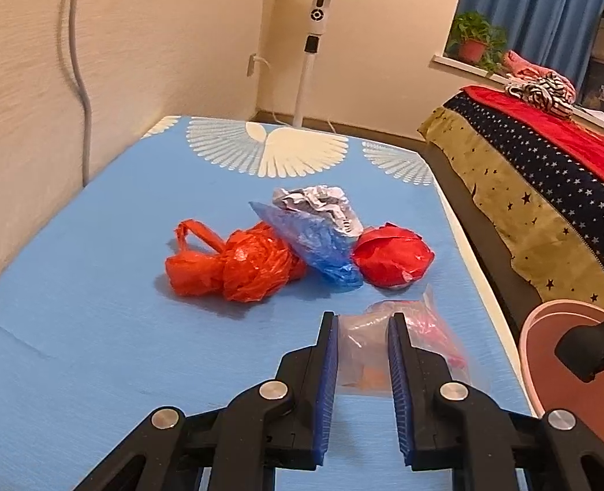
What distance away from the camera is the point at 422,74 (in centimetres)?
143.3

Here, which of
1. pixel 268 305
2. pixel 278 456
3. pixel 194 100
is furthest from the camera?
pixel 194 100

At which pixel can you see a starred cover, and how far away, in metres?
[596,216], 0.403 metres

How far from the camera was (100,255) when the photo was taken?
296 mm

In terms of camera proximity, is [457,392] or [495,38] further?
[495,38]

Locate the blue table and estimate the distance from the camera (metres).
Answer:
[75,349], 0.215 metres

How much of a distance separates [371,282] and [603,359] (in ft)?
0.74

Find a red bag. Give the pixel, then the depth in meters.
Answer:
(394, 255), 0.322 meters

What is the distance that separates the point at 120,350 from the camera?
0.23 m

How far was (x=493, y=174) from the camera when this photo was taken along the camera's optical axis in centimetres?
73.0

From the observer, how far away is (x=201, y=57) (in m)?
0.70

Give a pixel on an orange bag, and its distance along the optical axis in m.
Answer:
[231,264], 0.249 m

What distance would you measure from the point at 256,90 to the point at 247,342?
1.41 metres

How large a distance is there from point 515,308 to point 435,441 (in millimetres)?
651

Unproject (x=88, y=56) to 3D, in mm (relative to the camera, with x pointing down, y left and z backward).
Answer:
(-208, 257, -312)

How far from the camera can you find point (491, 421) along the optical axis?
2.41 inches

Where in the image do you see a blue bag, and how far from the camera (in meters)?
(316, 241), 0.277 meters

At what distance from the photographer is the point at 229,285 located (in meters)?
0.26

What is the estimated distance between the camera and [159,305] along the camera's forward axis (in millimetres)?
267

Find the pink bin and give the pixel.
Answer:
(602, 377)

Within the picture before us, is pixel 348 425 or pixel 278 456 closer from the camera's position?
pixel 278 456

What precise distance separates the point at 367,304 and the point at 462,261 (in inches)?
5.24

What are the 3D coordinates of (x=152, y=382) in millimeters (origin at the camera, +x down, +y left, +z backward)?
(90, 103, -211)
